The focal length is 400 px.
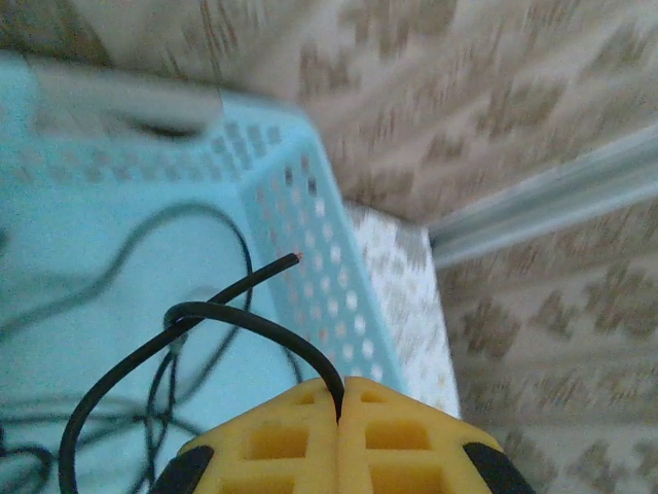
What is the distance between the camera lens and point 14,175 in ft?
0.591

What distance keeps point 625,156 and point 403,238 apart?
0.216m

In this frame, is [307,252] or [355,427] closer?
[355,427]

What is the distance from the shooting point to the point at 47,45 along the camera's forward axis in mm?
216

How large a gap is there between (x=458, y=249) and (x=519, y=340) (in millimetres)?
122

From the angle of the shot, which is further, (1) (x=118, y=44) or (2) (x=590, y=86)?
(2) (x=590, y=86)

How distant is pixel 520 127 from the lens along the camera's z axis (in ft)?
1.075

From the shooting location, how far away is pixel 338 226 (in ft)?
0.799

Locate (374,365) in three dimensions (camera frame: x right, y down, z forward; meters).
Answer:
(0.025, 0.070, 0.236)

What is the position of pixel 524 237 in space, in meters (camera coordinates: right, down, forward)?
(0.214, -0.010, 0.444)

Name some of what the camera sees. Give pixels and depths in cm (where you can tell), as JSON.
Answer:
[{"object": "black cable", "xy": [236, 314]}, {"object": "light blue basket", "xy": [308, 216], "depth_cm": 25.8}]

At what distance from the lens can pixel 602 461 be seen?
35.6 centimetres

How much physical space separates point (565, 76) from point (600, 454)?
1.071 ft

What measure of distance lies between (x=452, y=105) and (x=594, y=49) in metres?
0.093

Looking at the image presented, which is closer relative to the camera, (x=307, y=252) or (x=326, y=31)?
(x=326, y=31)

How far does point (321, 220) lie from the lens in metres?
0.252

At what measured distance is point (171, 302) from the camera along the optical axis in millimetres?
233

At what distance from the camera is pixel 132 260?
225mm
